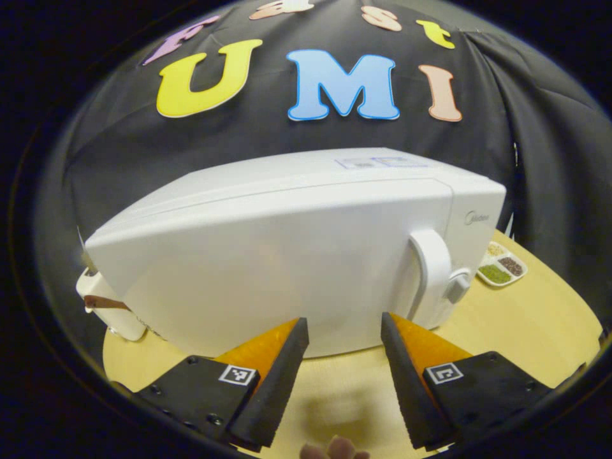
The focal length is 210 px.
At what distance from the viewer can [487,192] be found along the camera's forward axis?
12.2 cm

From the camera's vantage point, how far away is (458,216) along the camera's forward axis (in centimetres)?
13.1

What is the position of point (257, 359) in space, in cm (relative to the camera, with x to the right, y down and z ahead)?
(-2.9, 7.7, 8.5)

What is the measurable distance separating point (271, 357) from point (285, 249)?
77 millimetres

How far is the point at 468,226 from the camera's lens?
137mm

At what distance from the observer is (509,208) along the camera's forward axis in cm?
61.5

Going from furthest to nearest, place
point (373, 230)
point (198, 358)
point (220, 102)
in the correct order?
1. point (220, 102)
2. point (373, 230)
3. point (198, 358)

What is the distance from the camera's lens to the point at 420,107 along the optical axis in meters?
0.537

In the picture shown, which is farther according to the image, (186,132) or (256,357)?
(186,132)

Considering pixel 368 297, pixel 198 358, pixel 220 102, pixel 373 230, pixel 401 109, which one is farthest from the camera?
pixel 401 109

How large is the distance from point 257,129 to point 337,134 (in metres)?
0.254

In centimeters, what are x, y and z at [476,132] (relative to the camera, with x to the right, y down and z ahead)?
(73.7, -51.5, 56.8)

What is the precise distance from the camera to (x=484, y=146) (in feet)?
1.934

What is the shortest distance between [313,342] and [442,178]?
23.9cm

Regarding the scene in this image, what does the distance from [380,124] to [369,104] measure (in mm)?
90

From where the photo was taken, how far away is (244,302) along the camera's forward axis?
0.515 feet

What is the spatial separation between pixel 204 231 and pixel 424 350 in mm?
153

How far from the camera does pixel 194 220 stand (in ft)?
0.390

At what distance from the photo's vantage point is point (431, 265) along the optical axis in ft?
0.379

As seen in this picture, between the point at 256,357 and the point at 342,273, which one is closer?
the point at 256,357

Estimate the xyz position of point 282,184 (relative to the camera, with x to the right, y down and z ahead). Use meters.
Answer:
(-0.019, -0.038, 0.148)

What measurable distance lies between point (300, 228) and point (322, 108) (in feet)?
1.948

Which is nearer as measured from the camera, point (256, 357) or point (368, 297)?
point (256, 357)
